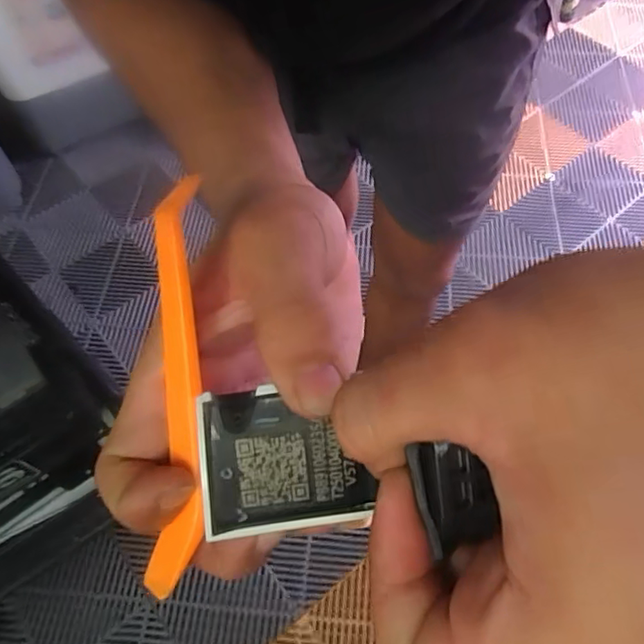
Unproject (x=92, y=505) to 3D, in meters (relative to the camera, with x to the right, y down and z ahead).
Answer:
(-0.447, 0.358, 1.079)

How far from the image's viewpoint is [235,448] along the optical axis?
0.163 meters

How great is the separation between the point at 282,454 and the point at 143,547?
1.076m

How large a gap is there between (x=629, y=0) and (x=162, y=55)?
7.379 feet

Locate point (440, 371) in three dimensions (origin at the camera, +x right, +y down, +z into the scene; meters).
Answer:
(0.024, 0.010, 0.114)

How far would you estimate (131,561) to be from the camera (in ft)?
3.570

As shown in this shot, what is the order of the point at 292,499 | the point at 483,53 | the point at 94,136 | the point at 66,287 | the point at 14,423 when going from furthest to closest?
1. the point at 94,136
2. the point at 66,287
3. the point at 14,423
4. the point at 483,53
5. the point at 292,499

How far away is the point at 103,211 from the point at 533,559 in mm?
1530

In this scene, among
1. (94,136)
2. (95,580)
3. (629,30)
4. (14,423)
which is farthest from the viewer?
(629,30)

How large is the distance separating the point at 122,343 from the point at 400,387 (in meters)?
1.282

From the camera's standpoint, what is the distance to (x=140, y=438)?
184mm

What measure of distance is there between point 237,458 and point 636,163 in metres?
1.728

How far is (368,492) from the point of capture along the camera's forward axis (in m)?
0.169

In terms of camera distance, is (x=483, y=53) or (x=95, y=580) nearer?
(x=483, y=53)

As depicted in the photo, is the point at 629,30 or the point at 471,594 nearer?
the point at 471,594

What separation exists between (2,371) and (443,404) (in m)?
0.805

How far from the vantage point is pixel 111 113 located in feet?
5.098

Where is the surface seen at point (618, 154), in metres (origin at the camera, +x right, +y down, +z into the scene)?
(0.839, -0.473, 1.566)

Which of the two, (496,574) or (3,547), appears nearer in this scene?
(496,574)

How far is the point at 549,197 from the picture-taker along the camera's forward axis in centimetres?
148.8

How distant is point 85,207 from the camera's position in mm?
1459

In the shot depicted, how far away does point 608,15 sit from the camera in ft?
6.308

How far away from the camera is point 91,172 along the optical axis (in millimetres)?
1502
